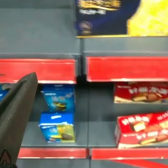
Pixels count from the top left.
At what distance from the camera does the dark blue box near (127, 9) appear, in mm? I'd estimate 259mm.
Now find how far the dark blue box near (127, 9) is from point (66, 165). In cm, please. That's roughly 80.2cm.
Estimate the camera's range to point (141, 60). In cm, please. Its depth is about 26.6cm.
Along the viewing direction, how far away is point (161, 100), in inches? Point (161, 100) sits about 25.1in away.
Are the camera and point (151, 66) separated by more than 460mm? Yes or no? No.
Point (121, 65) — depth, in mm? Its depth is about 271mm.
